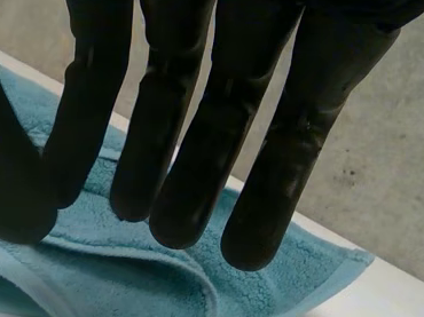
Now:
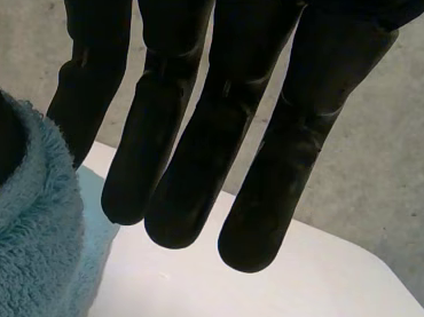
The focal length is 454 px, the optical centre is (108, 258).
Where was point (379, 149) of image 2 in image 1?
out of view
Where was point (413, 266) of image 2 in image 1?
out of view
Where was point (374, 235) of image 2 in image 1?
out of view
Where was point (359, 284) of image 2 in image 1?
out of view
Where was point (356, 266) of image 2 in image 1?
out of view
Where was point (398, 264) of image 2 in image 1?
out of view
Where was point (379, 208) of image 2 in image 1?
out of view
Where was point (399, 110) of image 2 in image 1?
out of view
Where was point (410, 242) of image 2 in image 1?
out of view
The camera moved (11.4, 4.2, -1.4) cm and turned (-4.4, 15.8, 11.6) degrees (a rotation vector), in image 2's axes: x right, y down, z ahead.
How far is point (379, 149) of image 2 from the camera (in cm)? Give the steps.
Same point in image 1: out of view, so can't triangulate
Depth ~ 59.2 cm
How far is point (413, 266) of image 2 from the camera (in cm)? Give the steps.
Same point in image 1: out of view, so can't triangulate
Depth ~ 63.7 cm
